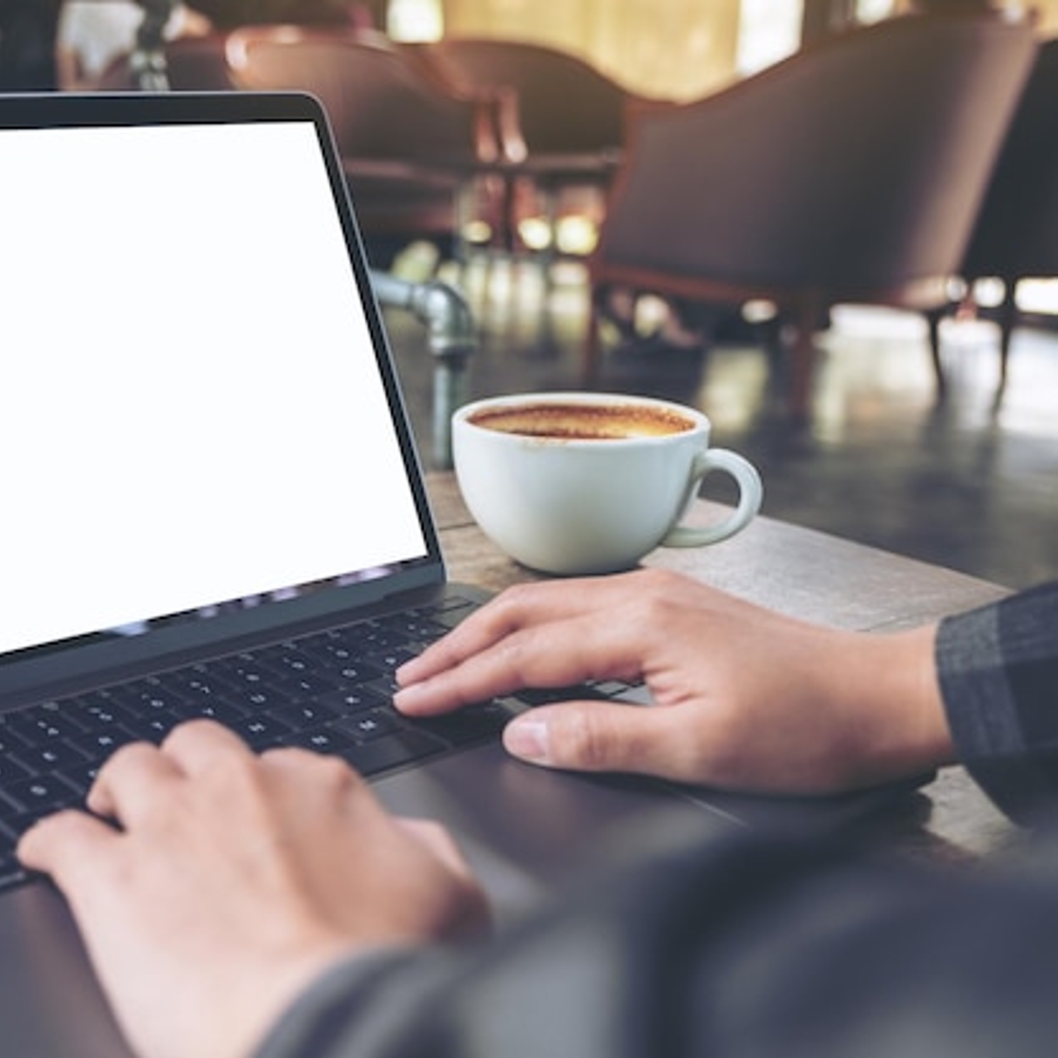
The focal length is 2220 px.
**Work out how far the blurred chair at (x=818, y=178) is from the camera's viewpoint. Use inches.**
118.2 inches

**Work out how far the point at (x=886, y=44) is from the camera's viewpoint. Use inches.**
113.2 inches

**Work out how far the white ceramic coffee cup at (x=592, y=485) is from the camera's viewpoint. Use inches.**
33.6 inches

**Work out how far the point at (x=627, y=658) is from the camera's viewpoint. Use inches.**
27.6 inches

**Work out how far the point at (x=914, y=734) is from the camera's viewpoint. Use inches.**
26.4 inches

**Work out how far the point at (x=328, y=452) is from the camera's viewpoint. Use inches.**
33.0 inches

